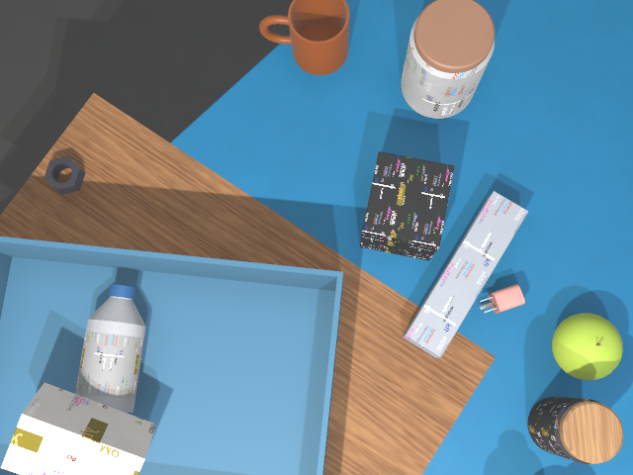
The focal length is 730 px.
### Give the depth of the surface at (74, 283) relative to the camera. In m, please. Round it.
0.86 meters

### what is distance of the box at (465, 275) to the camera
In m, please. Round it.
0.81 meters

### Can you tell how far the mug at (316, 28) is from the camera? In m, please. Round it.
0.91 meters

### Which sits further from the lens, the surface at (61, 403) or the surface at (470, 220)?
the surface at (470, 220)

